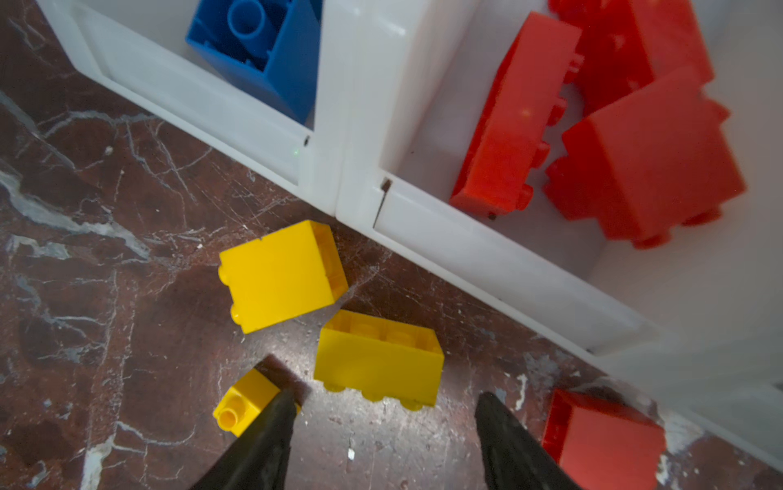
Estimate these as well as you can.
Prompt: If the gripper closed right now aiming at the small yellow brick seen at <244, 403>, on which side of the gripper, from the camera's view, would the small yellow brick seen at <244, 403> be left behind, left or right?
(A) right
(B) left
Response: (B)

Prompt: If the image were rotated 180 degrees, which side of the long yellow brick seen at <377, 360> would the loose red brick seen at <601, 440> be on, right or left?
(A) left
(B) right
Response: (A)

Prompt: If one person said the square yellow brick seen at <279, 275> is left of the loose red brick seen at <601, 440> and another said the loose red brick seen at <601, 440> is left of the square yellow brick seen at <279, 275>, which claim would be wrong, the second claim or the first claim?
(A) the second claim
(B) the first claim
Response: (A)

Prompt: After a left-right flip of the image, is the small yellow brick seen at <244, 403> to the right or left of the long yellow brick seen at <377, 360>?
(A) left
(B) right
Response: (B)

